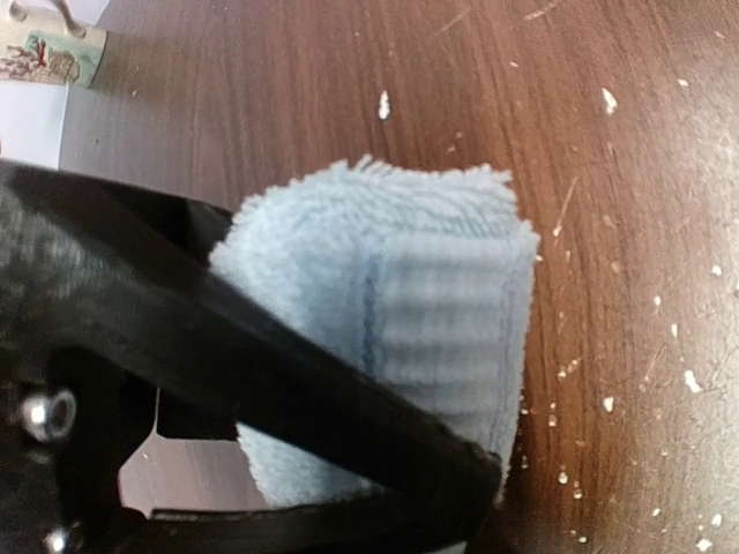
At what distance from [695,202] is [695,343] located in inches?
1.24

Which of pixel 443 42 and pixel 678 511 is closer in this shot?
pixel 678 511

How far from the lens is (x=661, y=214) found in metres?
0.071

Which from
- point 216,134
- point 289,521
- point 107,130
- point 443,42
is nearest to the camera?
point 289,521

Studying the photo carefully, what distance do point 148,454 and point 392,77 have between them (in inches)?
10.71

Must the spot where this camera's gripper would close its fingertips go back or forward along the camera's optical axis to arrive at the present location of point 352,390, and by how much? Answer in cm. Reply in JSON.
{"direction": "back", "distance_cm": 5.1}

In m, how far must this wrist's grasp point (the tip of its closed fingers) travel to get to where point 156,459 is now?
0.205

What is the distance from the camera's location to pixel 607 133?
0.076 metres

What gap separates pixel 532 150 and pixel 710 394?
7.3 centimetres

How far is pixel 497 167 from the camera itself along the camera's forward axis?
0.092 metres

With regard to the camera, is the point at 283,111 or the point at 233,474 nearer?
the point at 283,111

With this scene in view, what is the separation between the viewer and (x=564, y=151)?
0.270ft

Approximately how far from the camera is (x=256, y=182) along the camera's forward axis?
0.142 metres

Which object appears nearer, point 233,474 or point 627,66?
point 627,66

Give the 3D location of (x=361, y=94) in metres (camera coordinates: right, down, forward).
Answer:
(-0.005, -0.062, 0.113)

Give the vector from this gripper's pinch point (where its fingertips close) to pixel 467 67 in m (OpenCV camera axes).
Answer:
(0.023, -0.114, 0.001)

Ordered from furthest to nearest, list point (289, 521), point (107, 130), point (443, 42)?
point (107, 130)
point (443, 42)
point (289, 521)

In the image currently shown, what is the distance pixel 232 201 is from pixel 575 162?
12.8cm

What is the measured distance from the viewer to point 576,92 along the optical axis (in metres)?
0.079

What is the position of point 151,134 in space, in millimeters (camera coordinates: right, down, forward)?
(-141, -96, 200)

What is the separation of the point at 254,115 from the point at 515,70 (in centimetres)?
10.4

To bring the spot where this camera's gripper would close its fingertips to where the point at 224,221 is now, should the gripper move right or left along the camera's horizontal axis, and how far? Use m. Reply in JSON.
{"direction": "left", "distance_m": 0.039}

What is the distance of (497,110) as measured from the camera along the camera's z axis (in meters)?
0.091

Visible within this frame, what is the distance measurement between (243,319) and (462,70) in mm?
93

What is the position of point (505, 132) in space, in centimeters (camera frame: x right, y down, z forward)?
(3.2, -4.0, 9.0)

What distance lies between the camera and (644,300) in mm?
74

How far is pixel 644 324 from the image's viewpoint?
74 mm
